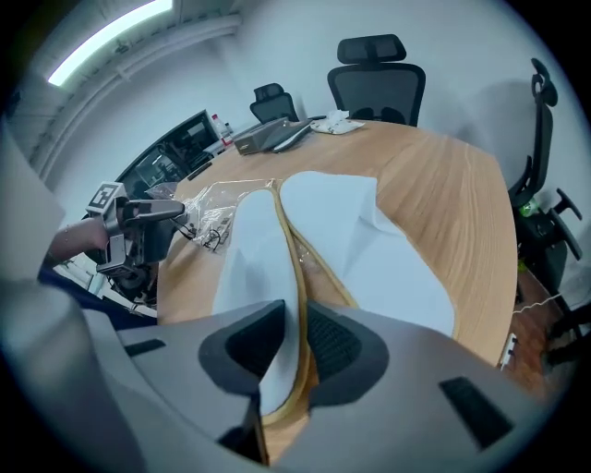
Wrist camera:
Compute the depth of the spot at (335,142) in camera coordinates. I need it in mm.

331

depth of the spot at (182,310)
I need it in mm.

144

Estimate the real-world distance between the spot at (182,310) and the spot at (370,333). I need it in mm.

216

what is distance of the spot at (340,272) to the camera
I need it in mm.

125

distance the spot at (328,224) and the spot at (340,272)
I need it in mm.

51

